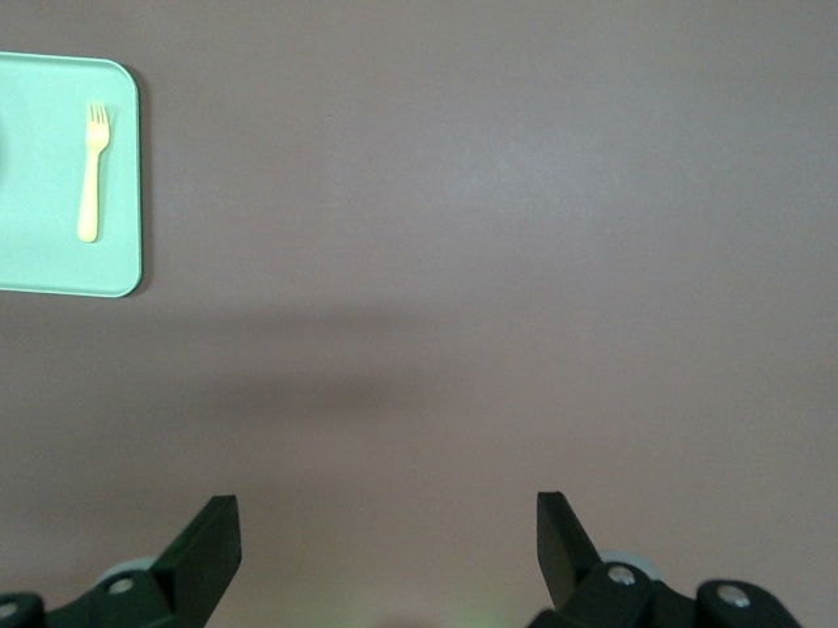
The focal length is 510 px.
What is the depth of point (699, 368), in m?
0.598
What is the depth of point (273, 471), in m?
0.640
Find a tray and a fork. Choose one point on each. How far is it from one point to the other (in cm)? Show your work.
Tray: at (39, 156), depth ≈ 57.8 cm
Fork: at (91, 169), depth ≈ 57.6 cm
Gap in the image plane ≈ 6.2 cm
Depth gap = 57.8 − 57.6 = 0.2 cm
Distance = √(gap in the image plane² + depth gap²) = √(6.2² + 0.2²) = 6.2 cm
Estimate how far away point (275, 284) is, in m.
0.598
